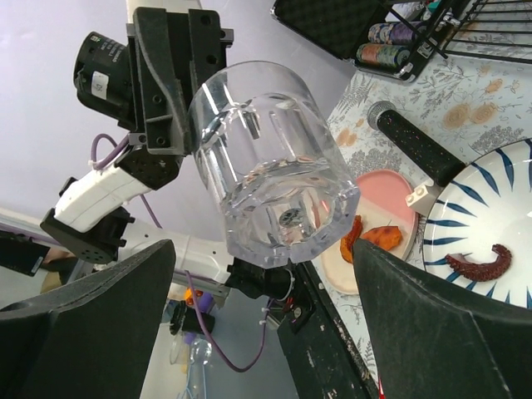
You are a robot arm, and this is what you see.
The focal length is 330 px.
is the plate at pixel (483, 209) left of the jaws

No

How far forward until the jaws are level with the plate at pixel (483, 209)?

14.6cm

